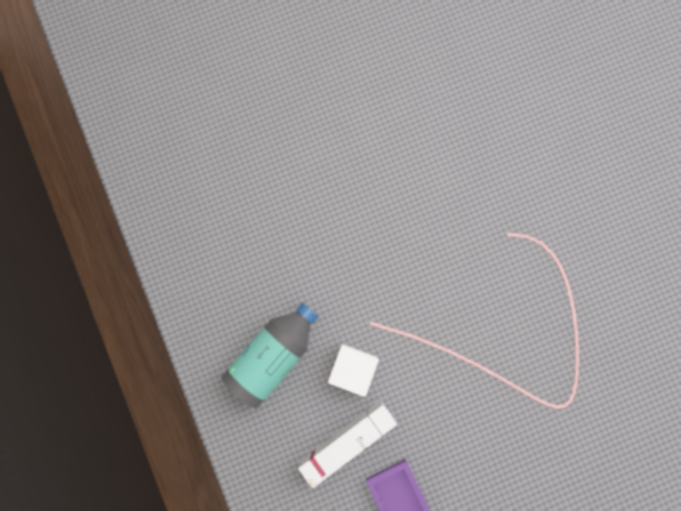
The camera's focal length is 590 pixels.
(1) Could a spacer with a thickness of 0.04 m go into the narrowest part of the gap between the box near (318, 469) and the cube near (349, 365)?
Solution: no
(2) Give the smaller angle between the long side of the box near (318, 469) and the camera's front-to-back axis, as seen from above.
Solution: ~53°
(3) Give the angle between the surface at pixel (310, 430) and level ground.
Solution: ~0°
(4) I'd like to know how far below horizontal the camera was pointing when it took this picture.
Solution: ~84°
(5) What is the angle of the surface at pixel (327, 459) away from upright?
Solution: ~89°
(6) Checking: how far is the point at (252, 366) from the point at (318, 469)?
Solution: ~0.16 m
